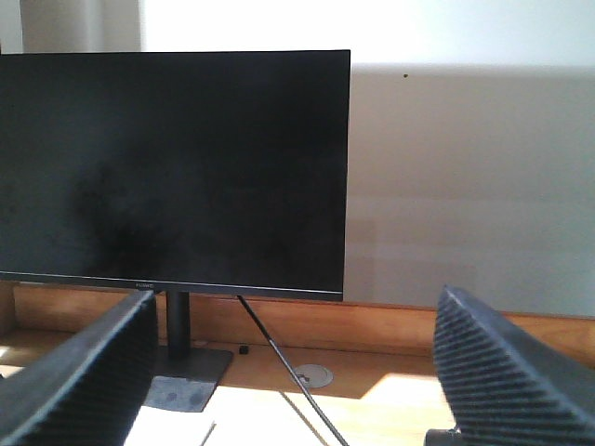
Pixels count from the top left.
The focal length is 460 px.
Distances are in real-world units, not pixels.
Give an estimate of the distance between the spot at pixel column 401, row 203 and the spot at pixel column 218, row 139.
=> 49.9cm.
Locate a dark monitor and estimate the distance from the camera (centimetres). Answer "can't see it" if you can't see it.
=> column 178, row 167, 61.0cm
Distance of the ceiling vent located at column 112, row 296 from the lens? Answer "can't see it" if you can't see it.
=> can't see it
